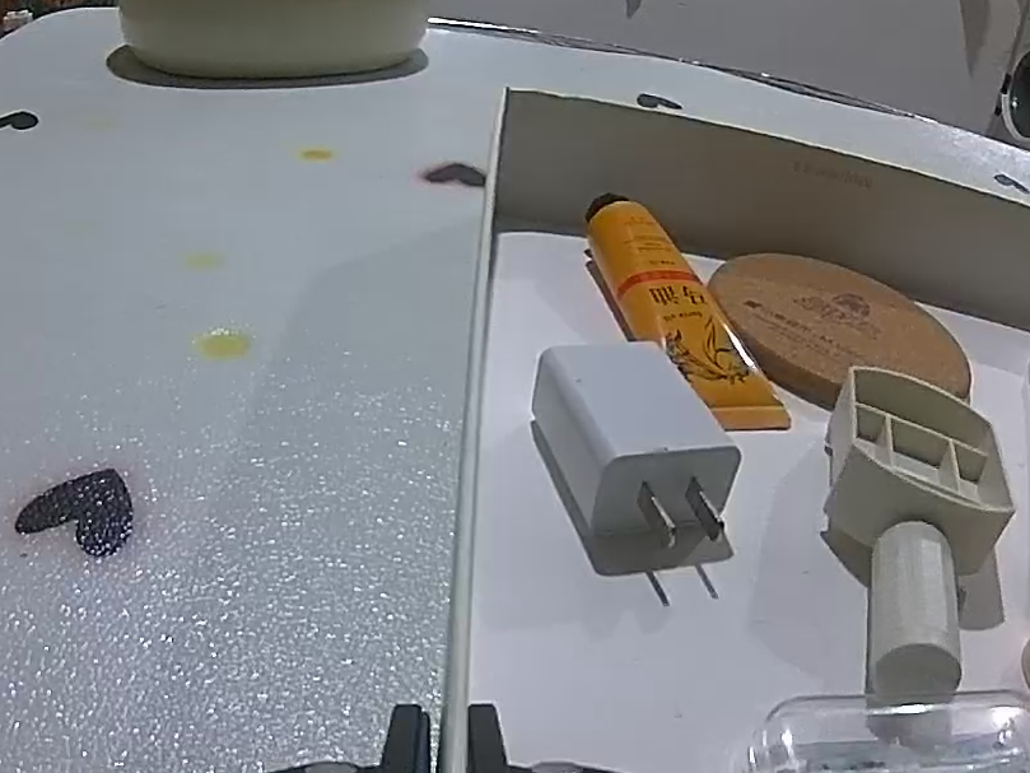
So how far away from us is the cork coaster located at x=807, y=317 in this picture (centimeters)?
29.5
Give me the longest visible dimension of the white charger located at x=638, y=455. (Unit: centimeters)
5.9
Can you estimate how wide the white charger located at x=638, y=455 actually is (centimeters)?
4.0
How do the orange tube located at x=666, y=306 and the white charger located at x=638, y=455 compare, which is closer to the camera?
white charger
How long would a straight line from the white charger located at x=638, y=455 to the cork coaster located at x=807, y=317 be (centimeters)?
12.9
